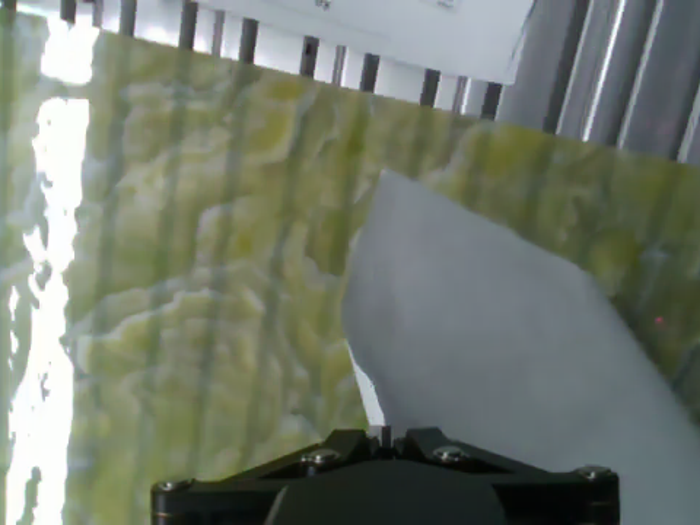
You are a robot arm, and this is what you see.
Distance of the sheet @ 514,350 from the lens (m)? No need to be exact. It's roughly 0.37 m from the lens.
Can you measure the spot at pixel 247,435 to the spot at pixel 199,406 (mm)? They're about 40 mm apart.
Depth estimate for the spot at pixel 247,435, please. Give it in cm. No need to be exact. It's 48 cm away.
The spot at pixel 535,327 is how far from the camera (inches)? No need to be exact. Somewhere near 15 in.
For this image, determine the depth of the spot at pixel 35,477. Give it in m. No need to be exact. I'd say 0.52 m.
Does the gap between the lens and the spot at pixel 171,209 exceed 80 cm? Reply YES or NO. NO
